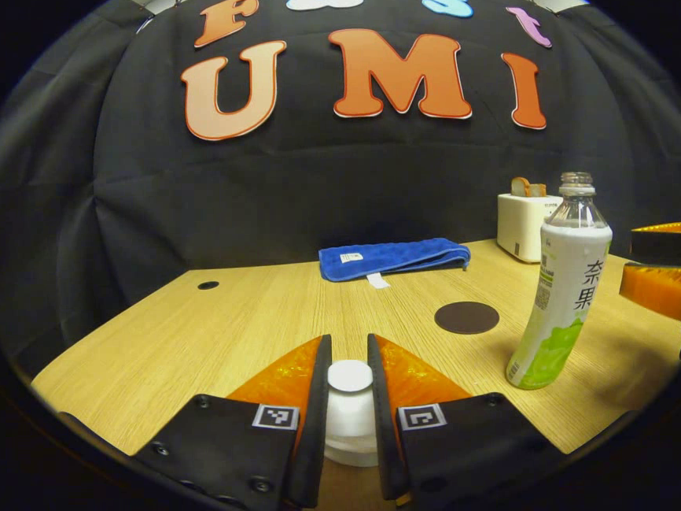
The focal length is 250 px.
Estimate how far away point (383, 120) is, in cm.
56.1
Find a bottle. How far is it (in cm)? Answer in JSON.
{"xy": [546, 336], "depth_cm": 13.2}
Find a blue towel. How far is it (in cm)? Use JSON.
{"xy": [350, 261], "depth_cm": 58.2}
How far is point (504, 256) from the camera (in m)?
0.534
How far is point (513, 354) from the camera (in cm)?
17.7
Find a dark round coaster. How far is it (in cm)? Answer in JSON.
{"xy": [461, 316], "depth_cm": 32.4}
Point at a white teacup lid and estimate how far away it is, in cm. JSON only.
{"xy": [350, 374], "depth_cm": 10.3}
